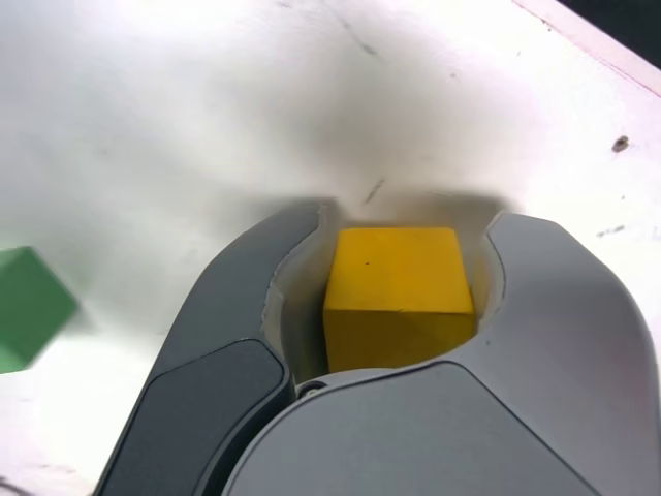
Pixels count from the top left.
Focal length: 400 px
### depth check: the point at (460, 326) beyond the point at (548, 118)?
no

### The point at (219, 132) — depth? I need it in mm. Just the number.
144

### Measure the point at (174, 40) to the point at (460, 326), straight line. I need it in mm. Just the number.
122

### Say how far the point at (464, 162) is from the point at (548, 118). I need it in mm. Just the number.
29

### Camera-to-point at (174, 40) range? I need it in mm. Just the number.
127

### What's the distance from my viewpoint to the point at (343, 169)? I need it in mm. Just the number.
148

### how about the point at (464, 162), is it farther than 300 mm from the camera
no

